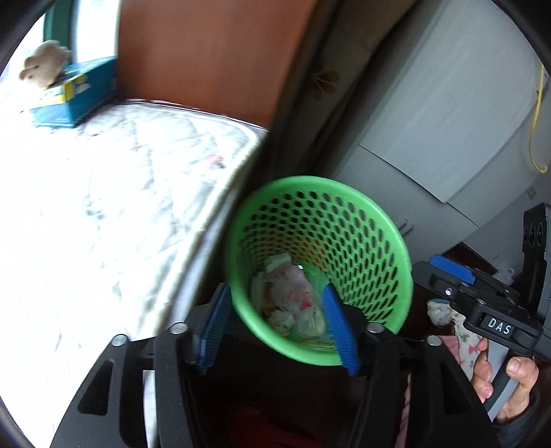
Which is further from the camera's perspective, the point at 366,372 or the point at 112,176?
the point at 112,176

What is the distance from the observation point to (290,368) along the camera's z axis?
0.64 meters

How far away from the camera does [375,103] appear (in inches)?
15.95

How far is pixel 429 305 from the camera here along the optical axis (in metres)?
0.57

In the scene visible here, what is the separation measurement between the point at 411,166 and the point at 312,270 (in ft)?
1.32

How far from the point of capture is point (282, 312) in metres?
0.41

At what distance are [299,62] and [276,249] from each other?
13.81 inches

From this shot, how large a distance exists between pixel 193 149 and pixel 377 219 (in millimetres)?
294

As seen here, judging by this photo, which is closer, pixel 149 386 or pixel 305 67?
pixel 149 386

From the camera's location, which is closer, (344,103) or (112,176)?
(112,176)

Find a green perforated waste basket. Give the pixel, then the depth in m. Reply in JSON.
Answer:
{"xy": [378, 220], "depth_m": 0.321}

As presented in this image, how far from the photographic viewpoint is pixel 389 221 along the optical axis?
31.0 centimetres

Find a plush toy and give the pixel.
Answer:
(44, 65)

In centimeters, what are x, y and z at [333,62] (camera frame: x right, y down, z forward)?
(14.7, -43.2, 38.7)

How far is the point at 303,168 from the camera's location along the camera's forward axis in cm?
75.2

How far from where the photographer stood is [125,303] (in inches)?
5.04

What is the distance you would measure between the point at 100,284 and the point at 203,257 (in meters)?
0.10

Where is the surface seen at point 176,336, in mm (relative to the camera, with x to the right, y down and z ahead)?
(-38, 39, 69)

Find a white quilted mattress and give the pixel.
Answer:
(85,206)

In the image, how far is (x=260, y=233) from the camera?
36.1 centimetres

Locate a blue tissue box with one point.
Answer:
[75, 92]
